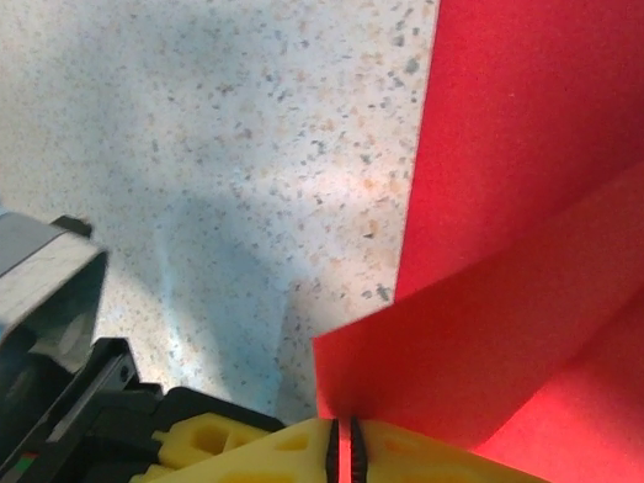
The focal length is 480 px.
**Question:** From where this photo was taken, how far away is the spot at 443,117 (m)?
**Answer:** Approx. 0.109 meters.

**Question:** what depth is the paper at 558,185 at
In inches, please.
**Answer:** Approx. 3.7 inches.

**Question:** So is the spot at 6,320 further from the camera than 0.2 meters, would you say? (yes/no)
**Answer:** No.

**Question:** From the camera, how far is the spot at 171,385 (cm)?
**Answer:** Approx. 25.6 centimeters.

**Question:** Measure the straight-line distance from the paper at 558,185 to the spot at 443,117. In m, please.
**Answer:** Approx. 0.030 meters.

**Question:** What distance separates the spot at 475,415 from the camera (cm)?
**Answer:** Approx. 10.5 centimeters.

